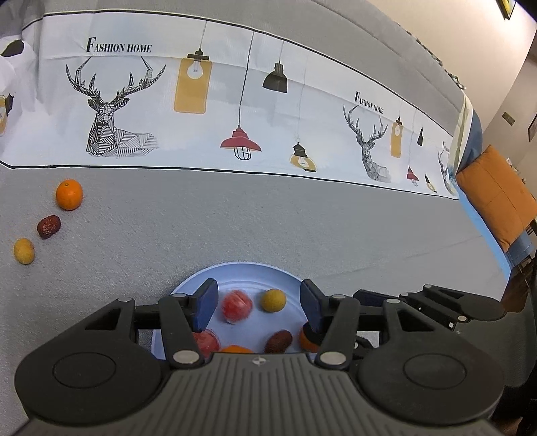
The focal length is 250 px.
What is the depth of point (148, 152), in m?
0.36
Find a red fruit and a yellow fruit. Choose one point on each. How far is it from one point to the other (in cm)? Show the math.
Red fruit: pixel (237, 305), depth ≈ 23.5 cm
Yellow fruit: pixel (273, 300), depth ≈ 25.7 cm
Difference in the image plane ≈ 3.5 cm
Depth difference = 25.7 - 23.5 = 2.2 cm
Straight-line distance = sqrt(difference in the image plane^2 + depth difference^2) = sqrt(3.5^2 + 2.2^2) = 4.1 cm
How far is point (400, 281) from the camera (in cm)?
38.1
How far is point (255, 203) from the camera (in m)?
0.38
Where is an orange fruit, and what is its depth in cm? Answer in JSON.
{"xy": [69, 194], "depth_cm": 23.3}
